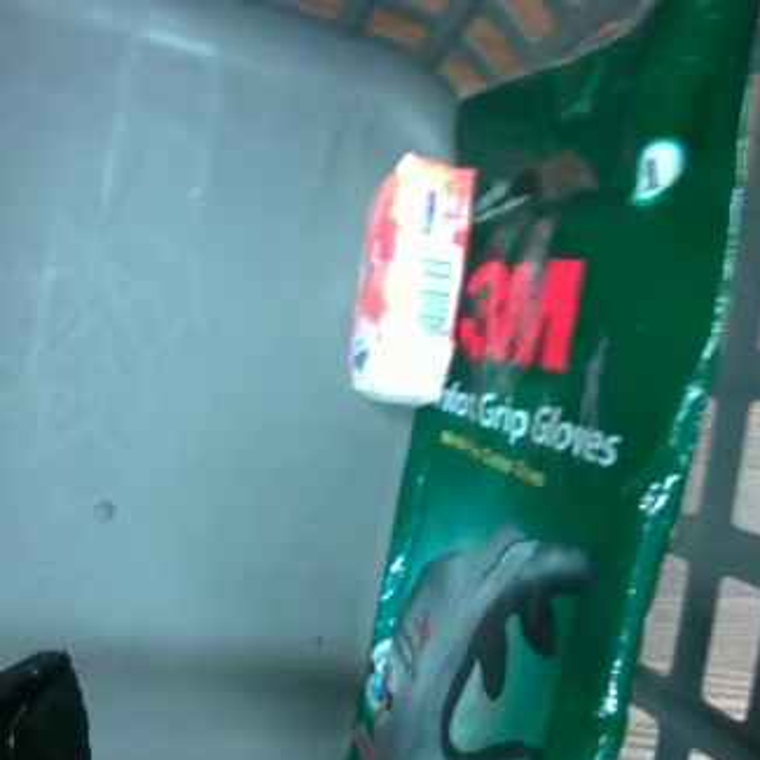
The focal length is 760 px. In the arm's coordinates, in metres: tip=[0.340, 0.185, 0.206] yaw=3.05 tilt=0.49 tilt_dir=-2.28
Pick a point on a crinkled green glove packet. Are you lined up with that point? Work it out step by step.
Crinkled green glove packet: pixel (550, 452)
Where the gripper would land: (296, 482)
Offset right in the picture ~ 0.052 m
Offset up in the picture ~ 0.020 m
Picture right, in the arm's axes = (cos(yaw), sin(yaw)) = (cos(3.05), sin(3.05)) = (-0.996, 0.091)
Picture up, in the arm's axes = (-sin(yaw), cos(yaw)) = (-0.091, -0.996)
Move = offset right * picture right + offset up * picture up = 0.052 * (-0.996, 0.091) + 0.020 * (-0.091, -0.996) = (-0.054, -0.015) m
New position = tip + move = (0.340, 0.185) + (-0.054, -0.015) = (0.286, 0.170) m
Distance to move = sqrt((-0.054)**2 + (-0.015)**2) = 0.056 m
Lined up (within 0.02 m)? 0.056 >= 0.02, so no
